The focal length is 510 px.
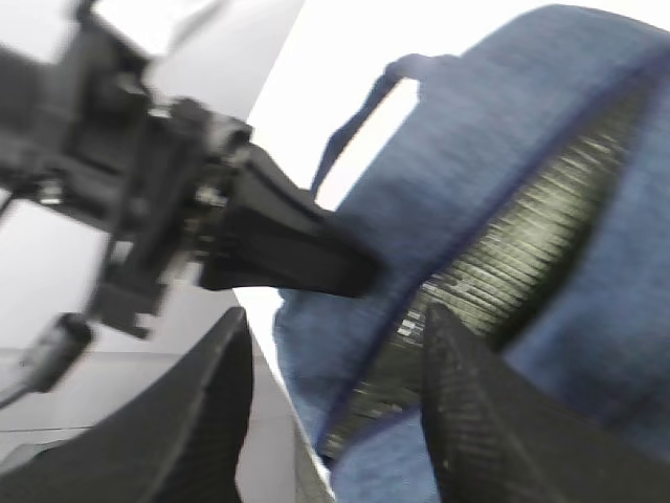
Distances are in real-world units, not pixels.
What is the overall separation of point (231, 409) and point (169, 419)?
0.088ft

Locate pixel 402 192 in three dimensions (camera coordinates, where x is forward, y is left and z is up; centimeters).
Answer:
(19.5, -2.5, 1.5)

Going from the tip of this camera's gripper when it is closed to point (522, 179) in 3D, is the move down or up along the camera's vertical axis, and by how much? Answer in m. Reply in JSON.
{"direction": "up", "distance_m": 0.044}

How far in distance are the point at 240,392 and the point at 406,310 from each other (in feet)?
0.352

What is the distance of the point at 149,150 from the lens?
185 mm

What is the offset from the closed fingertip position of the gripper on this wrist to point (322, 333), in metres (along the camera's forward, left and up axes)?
(0.100, 0.005, -0.018)

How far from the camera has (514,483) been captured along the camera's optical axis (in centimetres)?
6.3

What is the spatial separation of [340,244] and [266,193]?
34 mm

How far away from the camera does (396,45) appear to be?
1.565 ft

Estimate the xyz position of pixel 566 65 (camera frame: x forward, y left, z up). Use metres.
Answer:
(0.176, -0.078, 0.057)

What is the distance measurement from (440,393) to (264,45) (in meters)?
0.620

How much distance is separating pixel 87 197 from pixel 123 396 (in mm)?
862

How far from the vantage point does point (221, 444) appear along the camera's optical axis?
0.093 metres

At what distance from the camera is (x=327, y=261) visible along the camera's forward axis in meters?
0.194

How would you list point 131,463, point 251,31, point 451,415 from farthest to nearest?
point 251,31 → point 451,415 → point 131,463

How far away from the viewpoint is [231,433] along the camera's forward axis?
10.1 cm

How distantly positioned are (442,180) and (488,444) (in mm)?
125

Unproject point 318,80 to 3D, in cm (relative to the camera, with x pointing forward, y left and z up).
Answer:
(55.6, 2.0, 16.5)

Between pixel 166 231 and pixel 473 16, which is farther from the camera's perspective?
pixel 473 16

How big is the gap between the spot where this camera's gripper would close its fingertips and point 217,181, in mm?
89

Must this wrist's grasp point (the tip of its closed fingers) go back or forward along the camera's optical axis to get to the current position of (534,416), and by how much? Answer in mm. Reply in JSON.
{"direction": "back", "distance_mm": 46}

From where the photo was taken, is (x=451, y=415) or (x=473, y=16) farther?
(x=473, y=16)

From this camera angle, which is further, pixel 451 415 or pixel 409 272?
pixel 409 272

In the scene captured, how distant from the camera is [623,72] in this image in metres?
0.170

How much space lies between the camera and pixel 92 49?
0.586 ft

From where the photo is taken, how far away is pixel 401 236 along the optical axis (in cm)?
19.7

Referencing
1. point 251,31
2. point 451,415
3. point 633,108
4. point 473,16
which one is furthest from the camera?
point 251,31
